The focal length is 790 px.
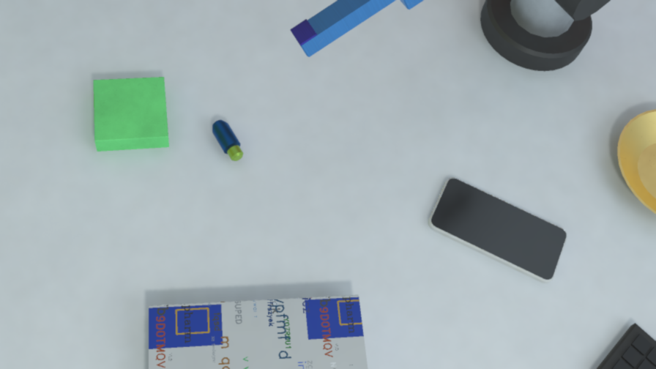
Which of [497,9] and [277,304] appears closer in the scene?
[277,304]

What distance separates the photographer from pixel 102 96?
0.861 metres

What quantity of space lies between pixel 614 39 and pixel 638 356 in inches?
17.07

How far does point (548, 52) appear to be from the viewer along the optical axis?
963 mm

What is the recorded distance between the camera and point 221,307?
2.495 feet

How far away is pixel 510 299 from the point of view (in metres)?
0.842

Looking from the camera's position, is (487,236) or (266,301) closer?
(266,301)

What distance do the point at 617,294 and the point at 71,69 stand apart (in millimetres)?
661

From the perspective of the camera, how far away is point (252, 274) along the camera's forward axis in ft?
2.671

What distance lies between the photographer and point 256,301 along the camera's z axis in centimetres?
76.8

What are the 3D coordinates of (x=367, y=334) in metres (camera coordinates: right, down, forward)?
(0.041, 0.153, 0.802)

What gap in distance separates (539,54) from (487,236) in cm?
25.1

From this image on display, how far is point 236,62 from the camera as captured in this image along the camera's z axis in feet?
3.065

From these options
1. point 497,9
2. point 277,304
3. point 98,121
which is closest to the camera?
point 277,304

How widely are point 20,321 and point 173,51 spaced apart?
0.354 meters

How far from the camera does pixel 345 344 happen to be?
0.761m

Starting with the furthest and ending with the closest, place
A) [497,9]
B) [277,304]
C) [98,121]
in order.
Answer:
1. [497,9]
2. [98,121]
3. [277,304]

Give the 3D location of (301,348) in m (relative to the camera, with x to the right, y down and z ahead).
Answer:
(-0.026, 0.157, 0.753)

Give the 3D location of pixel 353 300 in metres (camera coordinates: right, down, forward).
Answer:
(0.026, 0.115, 0.783)

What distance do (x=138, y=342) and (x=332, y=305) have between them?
19.2 cm

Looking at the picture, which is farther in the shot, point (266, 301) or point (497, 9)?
point (497, 9)

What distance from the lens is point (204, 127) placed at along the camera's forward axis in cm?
88.7

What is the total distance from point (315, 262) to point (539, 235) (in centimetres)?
25.2
